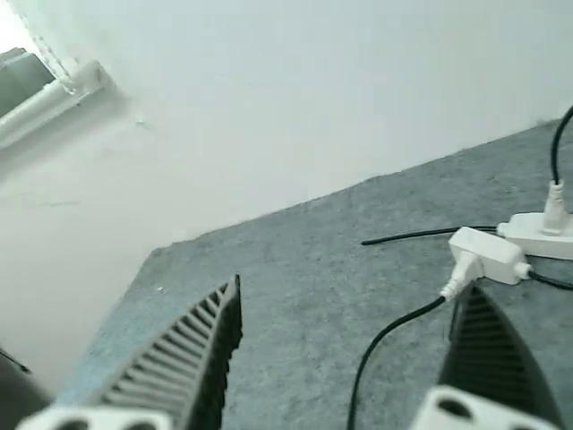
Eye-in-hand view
The distance separating the white plug at pixel 483,254 and the outlet socket at pixel 542,238 is roughly 1.6 inches.
The distance between the camera and the white plug at pixel 483,254 comes out to 11.6 inches.
The camera sees the outlet socket at pixel 542,238 at a depth of 11.3 inches.
